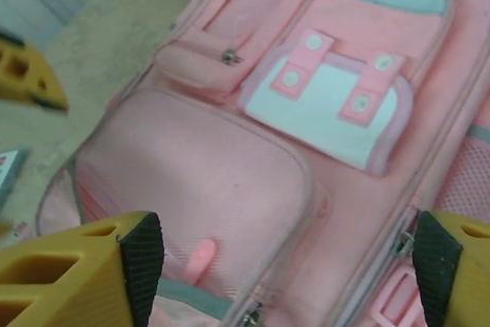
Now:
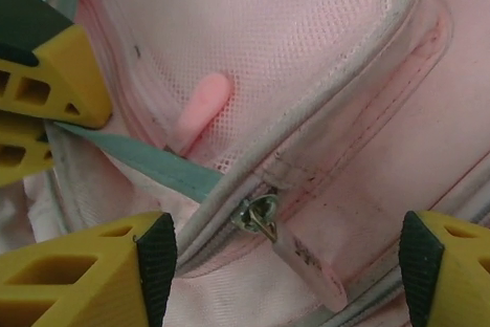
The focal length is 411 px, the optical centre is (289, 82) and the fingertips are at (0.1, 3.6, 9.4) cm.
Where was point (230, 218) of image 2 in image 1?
[238, 326]
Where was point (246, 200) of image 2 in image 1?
[247, 313]
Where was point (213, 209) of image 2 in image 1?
[229, 322]
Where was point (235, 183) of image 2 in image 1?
[241, 304]
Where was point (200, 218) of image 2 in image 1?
out of view
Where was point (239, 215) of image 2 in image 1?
[243, 323]
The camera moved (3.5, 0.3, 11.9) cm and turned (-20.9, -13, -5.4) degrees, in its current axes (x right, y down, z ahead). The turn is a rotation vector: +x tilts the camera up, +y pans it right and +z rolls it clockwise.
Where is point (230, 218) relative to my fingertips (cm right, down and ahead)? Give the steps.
Match in image 1: (238, 326)
Lens distortion: small
Corrected for the turn = (238, 326) rotated by (20.9, 13, 5.4) degrees = (320, 151)
Parallax in x = 320 − 230 = 90 px
Pixels from centre = 320 − 289 = 31 px
Depth = (focal length × move right − pixels from centre × move ahead) / parallax = (411 × 3.5 − 31 × 11.9) / 90 = (1438.5 − 368.9) / 90 = 1069.6 / 90 = 11.9 cm
Right of the camera = (x − centre x) × depth / focal length = (230 − 289) × 11.9 / 411 = -1.7 cm
Down from the camera = (y − centre y) × depth / focal length = (218 − 82) × 11.9 / 411 = 3.9 cm
Offset = (right, down, depth) − fingertips = (-1.7, 3.9, 11.9) − (0.1, 3.6, 9.4) = (-1.8, 0.3, 2.5) cm
Between the fingers? no
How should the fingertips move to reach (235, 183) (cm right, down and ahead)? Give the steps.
Match in image 1: (241, 304)
Lens distortion: small
Corrected for the turn = (241, 304) rotated by (20.9, 13, 5.4) degrees = (324, 135)
Parallax in x = 324 − 235 = 89 px
Pixels from centre = 324 − 289 = 35 px
Depth = (focal length × move right − pixels from centre × move ahead) / parallax = (411 × 3.5 − 35 × 11.9) / 89 = (1438.5 − 416.5) / 89 = 1022 / 89 = 11.5 cm
Right of the camera = (x − centre x) × depth / focal length = (235 − 289) × 11.5 / 411 = -1.5 cm
Down from the camera = (y − centre y) × depth / focal length = (183 − 82) × 11.5 / 411 = 2.8 cm
Offset = (right, down, depth) − fingertips = (-1.5, 2.8, 11.5) − (0.1, 3.6, 9.4) = (-1.6, -0.8, 2.1) cm
Between the fingers? no
